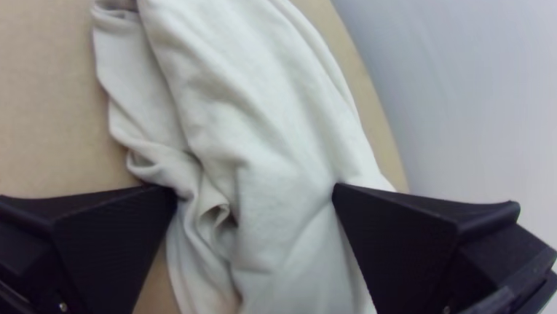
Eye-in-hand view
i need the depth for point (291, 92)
4.2 in from the camera.
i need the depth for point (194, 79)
3.4 in from the camera.
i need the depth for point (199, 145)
3.4 in from the camera.
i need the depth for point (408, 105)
13.1 in from the camera.
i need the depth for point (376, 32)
12.7 in from the camera.
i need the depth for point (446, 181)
12.9 in from the camera.
